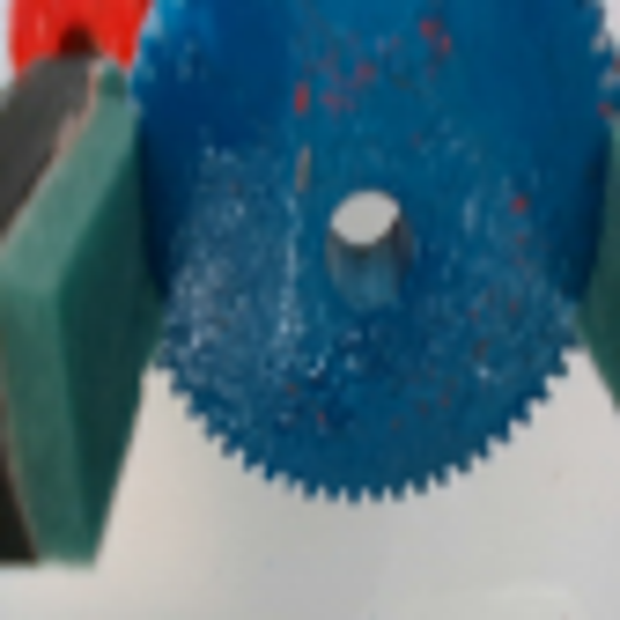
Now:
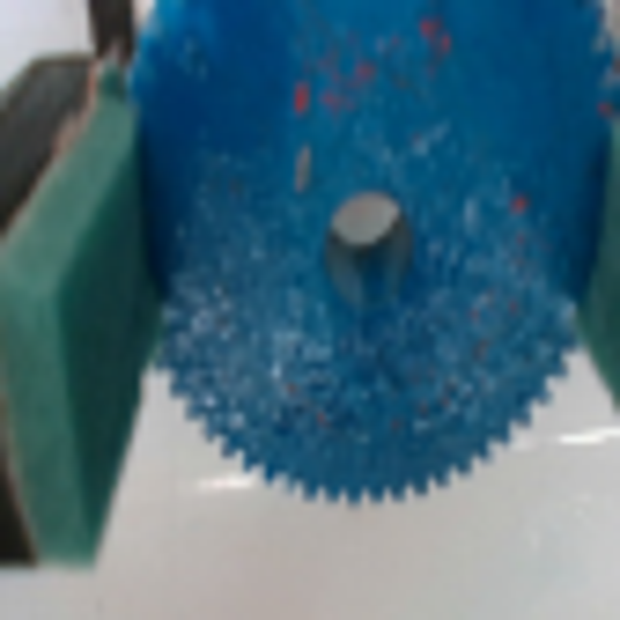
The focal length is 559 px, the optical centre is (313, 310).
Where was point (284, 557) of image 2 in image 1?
out of view
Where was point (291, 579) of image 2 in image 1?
out of view
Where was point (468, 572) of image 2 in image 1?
out of view
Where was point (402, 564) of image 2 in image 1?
out of view
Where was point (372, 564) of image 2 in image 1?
out of view
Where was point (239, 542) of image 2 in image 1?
out of view
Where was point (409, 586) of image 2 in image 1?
out of view
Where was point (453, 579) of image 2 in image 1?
out of view
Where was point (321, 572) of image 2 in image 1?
out of view
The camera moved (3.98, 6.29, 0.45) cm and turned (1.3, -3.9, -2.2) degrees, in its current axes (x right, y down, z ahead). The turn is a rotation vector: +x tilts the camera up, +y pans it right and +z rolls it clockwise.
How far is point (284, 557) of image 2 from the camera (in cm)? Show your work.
Same point in image 1: out of view, so can't triangulate
Depth ≈ 28.4 cm
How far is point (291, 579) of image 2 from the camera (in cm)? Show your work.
Same point in image 1: out of view, so can't triangulate
Depth ≈ 28.9 cm
